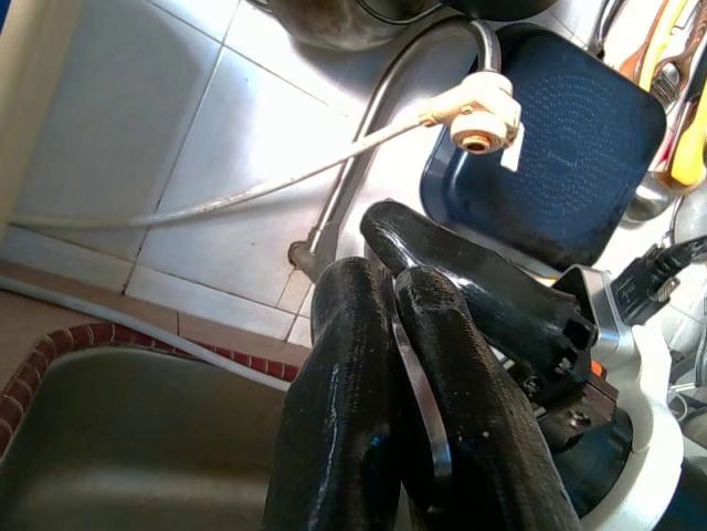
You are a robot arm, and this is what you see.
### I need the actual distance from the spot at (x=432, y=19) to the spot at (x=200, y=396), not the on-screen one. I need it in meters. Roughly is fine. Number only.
0.44

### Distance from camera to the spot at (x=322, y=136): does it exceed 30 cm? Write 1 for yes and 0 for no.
1

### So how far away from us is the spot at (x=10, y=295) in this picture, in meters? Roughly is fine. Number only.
0.36

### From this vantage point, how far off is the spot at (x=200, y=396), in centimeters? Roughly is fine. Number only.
43

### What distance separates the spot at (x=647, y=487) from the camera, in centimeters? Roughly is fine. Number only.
12

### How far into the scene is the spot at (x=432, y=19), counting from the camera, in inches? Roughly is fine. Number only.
17

